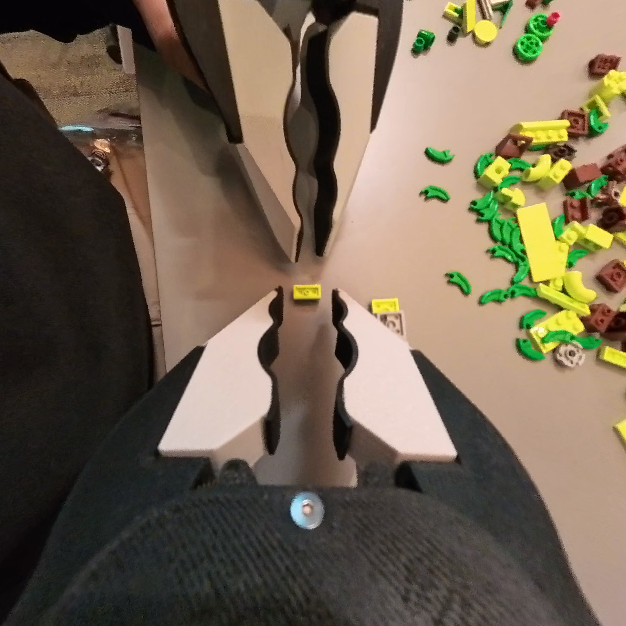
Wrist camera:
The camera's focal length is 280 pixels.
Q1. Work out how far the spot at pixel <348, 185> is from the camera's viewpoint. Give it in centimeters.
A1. 14.2 centimeters.

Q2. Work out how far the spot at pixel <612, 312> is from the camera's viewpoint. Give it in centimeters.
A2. 17.4 centimeters.

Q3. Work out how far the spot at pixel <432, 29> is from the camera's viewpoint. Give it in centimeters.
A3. 20.1 centimeters.

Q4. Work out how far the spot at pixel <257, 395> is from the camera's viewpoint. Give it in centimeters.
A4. 7.6 centimeters.

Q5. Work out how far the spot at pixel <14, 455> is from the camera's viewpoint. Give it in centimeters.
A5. 10.9 centimeters.

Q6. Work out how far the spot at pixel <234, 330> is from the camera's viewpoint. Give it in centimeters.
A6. 10.1 centimeters.

